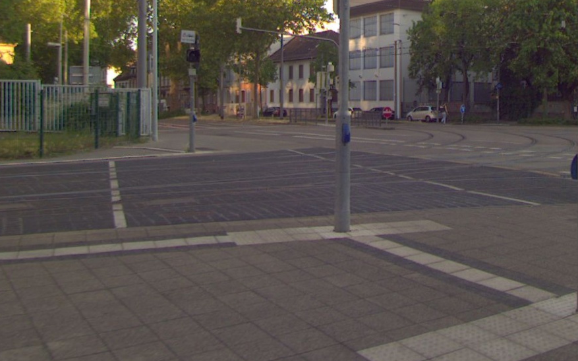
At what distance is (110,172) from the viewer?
1324 cm

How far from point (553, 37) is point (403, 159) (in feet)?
132

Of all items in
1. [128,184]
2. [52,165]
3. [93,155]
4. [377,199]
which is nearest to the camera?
[377,199]

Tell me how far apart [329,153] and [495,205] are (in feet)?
30.3

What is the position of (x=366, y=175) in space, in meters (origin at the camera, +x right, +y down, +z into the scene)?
(1.46, -0.10, 12.23)

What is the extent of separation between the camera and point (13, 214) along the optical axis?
8444mm

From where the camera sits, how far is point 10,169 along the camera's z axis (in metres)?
13.8

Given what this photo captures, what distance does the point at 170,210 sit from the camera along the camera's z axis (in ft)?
27.0

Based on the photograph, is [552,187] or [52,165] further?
[52,165]

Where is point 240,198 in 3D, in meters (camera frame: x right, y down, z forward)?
(-0.66, 0.24, 9.48)

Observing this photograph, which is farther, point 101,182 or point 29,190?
point 101,182

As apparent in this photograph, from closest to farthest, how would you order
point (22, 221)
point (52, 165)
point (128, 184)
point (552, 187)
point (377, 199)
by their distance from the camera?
point (22, 221)
point (377, 199)
point (552, 187)
point (128, 184)
point (52, 165)

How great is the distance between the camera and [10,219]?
7.86m

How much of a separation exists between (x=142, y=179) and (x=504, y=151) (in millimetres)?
10981

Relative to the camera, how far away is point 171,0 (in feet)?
190

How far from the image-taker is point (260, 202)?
8.93 meters

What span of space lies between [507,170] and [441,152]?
5.03m

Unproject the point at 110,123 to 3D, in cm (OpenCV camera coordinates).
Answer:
(-589, -185, 2225)

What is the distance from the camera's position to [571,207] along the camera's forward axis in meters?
8.18

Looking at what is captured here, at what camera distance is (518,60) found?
52.1 m

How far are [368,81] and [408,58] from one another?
6607mm

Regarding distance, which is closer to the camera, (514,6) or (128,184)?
(128,184)

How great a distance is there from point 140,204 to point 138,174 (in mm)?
3892
